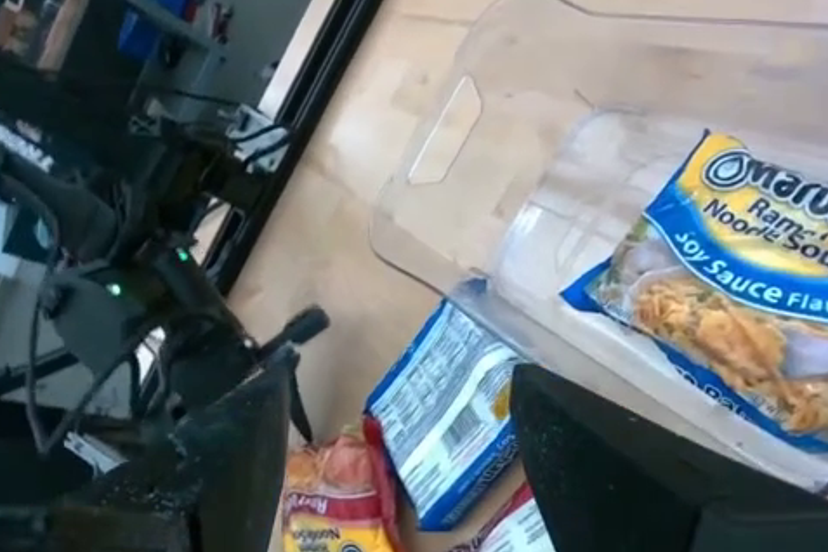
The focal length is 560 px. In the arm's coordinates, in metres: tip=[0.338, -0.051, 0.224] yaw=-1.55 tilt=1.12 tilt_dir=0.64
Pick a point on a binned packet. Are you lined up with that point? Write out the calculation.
Binned packet: at (750, 289)
Going straight down, the gripper lands at: (780, 485)
Offset right in the picture ≈ 0.022 m (measured in the arm's xy plane; from this camera angle, the point appears left of the landing spot)
Offset up in the picture ≈ 0.075 m
Picture right, in the arm's axes = (cos(yaw), sin(yaw)) = (cos(-1.55), sin(-1.55)) = (0.021, -1.000)
Picture up, in the arm's axes = (-sin(yaw), cos(yaw)) = (1.000, 0.021)
Move = offset right · picture right + offset up · picture up = 0.022 · (0.021, -1.000) + 0.075 · (1.000, 0.021) = (0.075, -0.020) m
New position = tip + move = (0.338, -0.051) + (0.075, -0.020) = (0.413, -0.071) m
Length of the move = √(0.075² + (-0.020)²) = 0.078 m
Lined up (within 0.02 m)? 0.078 ≥ 0.02, so no
